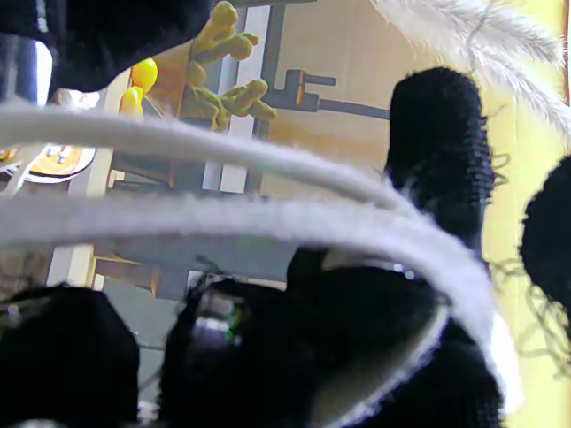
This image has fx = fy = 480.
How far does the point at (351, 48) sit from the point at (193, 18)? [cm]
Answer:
44.4 cm
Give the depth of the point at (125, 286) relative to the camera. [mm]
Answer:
490 mm
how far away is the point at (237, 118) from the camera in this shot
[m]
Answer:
0.531 m
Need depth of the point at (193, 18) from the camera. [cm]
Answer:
13.5 cm
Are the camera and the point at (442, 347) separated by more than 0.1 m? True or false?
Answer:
false
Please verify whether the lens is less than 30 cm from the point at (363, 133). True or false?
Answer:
false
